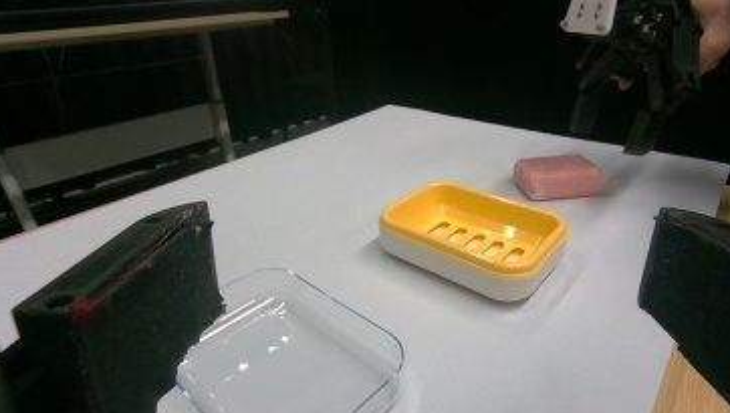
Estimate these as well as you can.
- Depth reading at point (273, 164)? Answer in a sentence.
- Relative to the camera, point (273, 164) sits at a depth of 566 millimeters.
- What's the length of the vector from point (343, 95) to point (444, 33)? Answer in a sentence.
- A string stretched from point (343, 95) to point (444, 33) would measure 587 millimeters.
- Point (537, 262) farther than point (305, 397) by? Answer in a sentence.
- Along the viewing axis, point (537, 262) lies beyond point (305, 397) by 43 millimeters.
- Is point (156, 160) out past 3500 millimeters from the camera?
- no
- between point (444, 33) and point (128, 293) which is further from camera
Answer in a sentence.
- As for point (444, 33) and point (128, 293), the farther away is point (444, 33).
